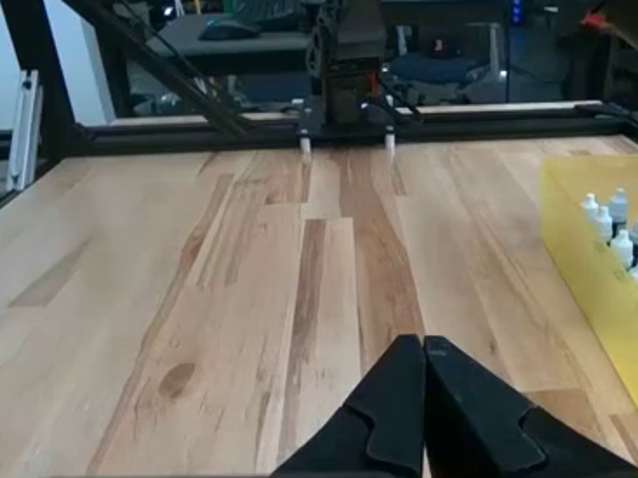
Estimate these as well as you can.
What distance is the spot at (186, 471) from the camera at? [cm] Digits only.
28.3
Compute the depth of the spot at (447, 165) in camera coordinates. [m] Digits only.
0.659
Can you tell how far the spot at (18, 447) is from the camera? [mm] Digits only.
308
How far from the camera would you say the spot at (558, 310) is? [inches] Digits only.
15.0
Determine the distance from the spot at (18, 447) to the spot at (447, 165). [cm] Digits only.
50.7
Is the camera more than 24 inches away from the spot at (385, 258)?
nope
